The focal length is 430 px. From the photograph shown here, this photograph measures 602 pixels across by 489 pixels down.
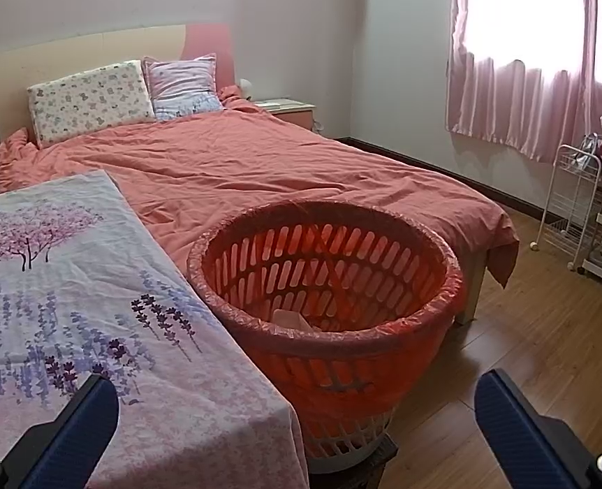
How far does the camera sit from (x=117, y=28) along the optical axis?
2.027 metres

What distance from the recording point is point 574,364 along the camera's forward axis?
116.4cm

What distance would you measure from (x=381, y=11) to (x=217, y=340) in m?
3.042

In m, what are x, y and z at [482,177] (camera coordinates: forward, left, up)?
(2.476, -1.123, 0.421)

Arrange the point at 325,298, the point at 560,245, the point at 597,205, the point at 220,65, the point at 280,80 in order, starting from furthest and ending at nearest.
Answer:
the point at 280,80
the point at 220,65
the point at 560,245
the point at 597,205
the point at 325,298

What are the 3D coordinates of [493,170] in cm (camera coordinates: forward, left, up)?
(240.1, -116.3, 45.6)

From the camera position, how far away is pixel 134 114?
2.010 meters

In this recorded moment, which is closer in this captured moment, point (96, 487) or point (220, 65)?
point (96, 487)

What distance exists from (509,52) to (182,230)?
206.0 centimetres

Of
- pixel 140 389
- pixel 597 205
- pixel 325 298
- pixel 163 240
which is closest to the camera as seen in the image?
pixel 140 389

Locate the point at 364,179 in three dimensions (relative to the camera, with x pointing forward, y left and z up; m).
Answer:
(1.291, -0.192, 0.199)

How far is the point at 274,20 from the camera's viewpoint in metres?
2.570

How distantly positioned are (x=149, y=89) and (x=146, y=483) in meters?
2.256

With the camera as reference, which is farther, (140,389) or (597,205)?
(597,205)

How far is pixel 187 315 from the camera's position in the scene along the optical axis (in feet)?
0.978

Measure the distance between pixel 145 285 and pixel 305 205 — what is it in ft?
0.783

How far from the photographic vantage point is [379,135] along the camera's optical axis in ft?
10.083

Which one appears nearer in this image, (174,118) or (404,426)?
(404,426)

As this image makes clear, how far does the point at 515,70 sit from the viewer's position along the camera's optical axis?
2.024 metres

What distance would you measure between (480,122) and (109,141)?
2023 mm

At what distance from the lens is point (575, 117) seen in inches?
70.58

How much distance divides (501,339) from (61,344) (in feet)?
4.434

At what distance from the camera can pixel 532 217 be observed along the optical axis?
222.3 cm
